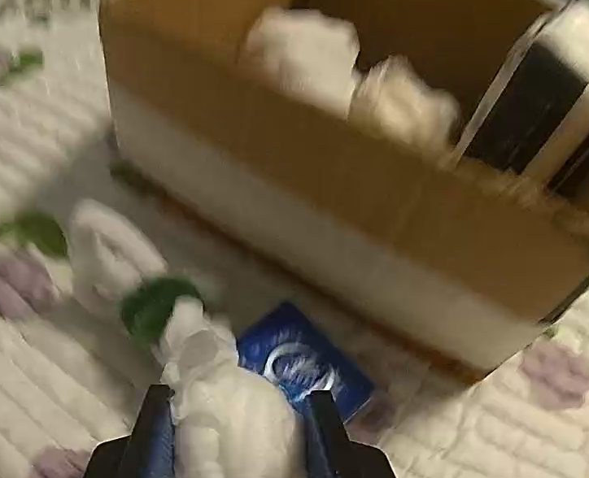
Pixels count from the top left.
Seen from the camera, the spot at x=277, y=81 lies at a depth of 6.1 inches.
The distance between the lens and the spot at x=380, y=260 is 7.2 inches.
Along the camera's viewing axis, the spot at x=560, y=385 is 8.7 inches out.
Of the pair the spot at x=201, y=241 and the spot at x=302, y=329, the one farther out is the spot at x=201, y=241.
The distance from the camera to the spot at x=41, y=218 is 9.6 inches.
The spot at x=275, y=248 appears at a camera distance of 8.4 inches.
